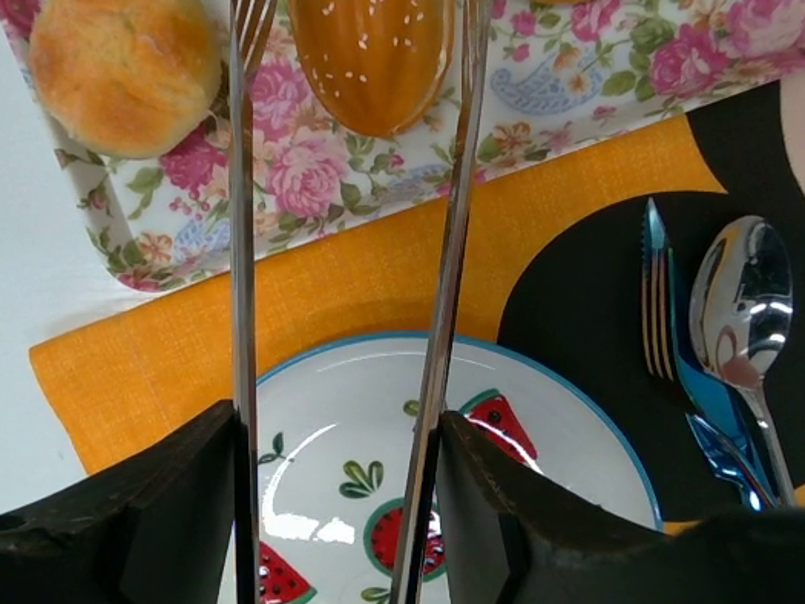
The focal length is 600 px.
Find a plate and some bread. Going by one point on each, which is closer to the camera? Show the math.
Plate: pixel (338, 407), depth: about 24.9 cm
Bread: pixel (123, 46), depth: about 20.0 cm
Depths: 20.0 < 24.9
Closer to the camera: bread
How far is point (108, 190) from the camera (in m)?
0.24
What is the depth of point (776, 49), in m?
0.21
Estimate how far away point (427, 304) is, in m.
0.24
